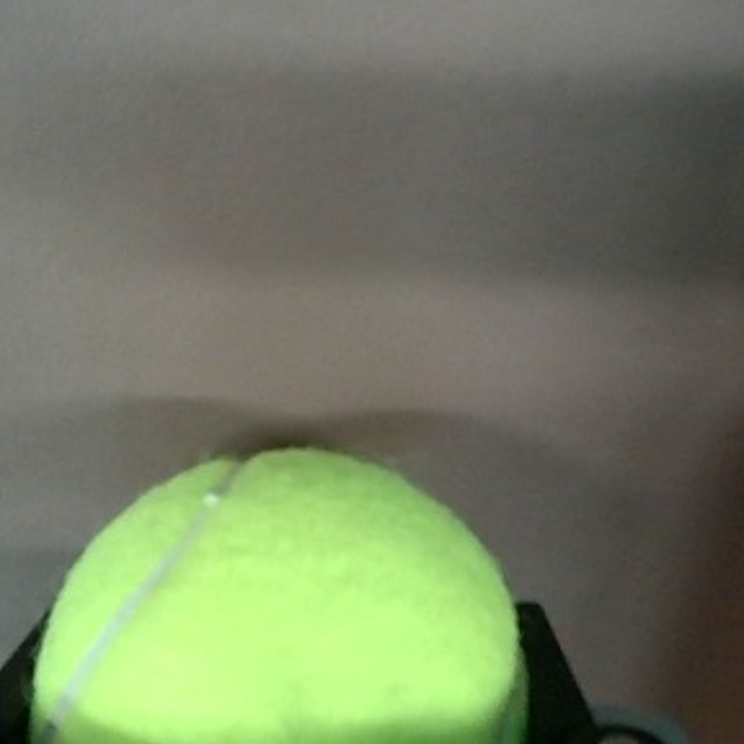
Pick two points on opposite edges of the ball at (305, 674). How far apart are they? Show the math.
Real size ≈ 5.9 cm
Endpoints: (34, 674), (525, 674)
Apparent size = 525 − 34 = 491 px
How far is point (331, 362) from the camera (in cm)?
15.2
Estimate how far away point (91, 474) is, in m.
0.157
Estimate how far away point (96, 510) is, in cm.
15.9
